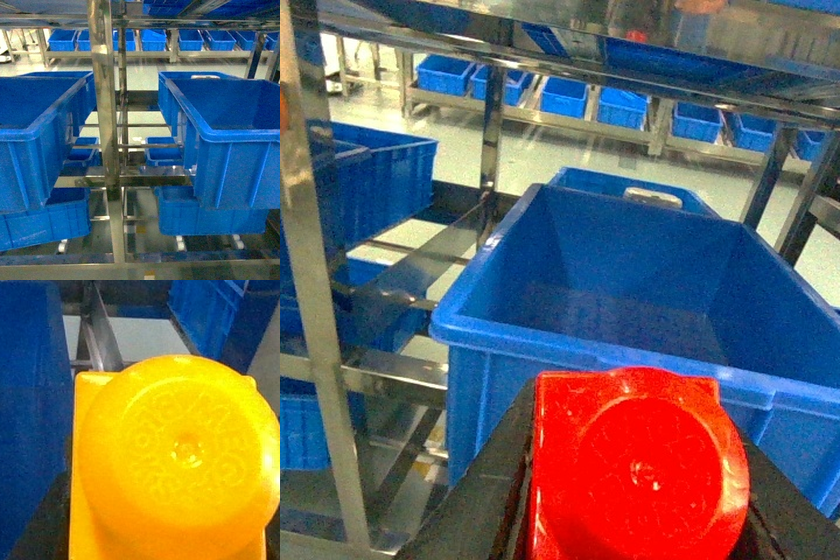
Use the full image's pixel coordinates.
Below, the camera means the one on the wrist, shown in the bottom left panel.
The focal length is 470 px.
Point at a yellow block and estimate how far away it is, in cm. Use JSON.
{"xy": [170, 491], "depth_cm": 6.2}
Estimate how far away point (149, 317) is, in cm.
111.8
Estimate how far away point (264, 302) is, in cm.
25.6
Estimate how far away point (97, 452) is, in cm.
6.5
